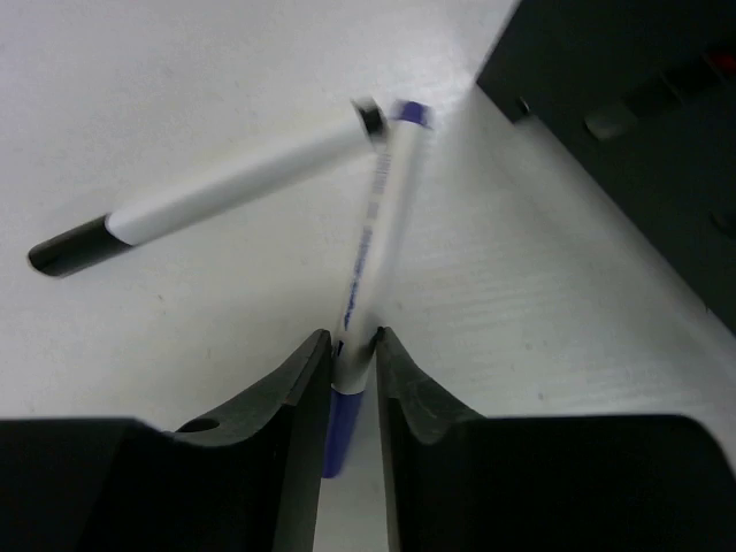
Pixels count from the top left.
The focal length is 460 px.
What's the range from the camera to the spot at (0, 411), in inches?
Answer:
Roughly 6.2 in from the viewpoint.
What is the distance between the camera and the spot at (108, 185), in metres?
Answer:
About 0.149 m from the camera.
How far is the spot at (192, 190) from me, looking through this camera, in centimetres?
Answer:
Depth: 14.6 cm.
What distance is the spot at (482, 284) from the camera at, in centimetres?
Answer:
14.6 cm or so.
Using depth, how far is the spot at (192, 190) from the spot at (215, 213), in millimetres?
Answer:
Straight line: 12 mm.
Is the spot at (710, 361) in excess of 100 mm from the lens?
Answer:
yes
